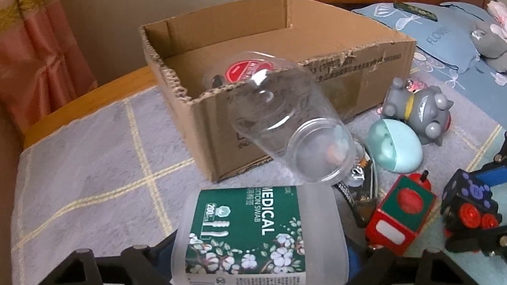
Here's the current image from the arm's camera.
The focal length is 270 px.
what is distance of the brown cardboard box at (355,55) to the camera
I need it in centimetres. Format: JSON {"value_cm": 18.9}
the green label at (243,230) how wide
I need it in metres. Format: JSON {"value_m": 0.051}
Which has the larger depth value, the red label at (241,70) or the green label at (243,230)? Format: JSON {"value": "red label"}
